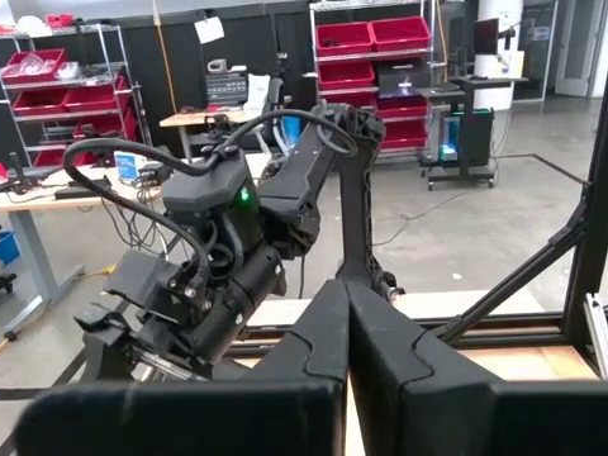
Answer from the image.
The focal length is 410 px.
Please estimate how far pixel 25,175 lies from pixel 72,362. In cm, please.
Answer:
111 centimeters
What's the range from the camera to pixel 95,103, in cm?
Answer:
445 centimeters
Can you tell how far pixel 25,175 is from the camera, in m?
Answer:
2.36 meters
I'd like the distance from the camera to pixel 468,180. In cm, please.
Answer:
408 centimeters
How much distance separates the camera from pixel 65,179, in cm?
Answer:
233 centimeters
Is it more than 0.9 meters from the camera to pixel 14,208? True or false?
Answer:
true
